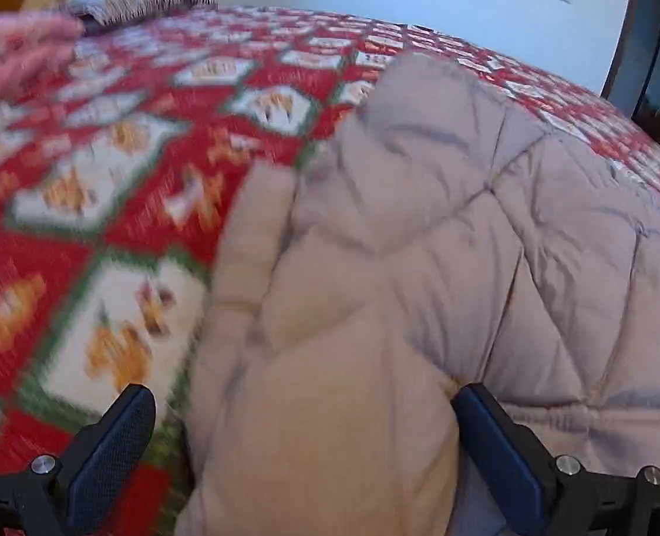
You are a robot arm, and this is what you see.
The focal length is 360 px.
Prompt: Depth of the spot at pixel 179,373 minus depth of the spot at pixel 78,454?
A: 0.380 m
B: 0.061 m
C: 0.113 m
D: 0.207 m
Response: B

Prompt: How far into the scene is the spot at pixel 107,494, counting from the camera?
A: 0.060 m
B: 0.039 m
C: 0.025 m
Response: A

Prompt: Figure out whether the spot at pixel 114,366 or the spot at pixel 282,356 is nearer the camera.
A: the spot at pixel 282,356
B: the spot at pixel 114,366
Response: A

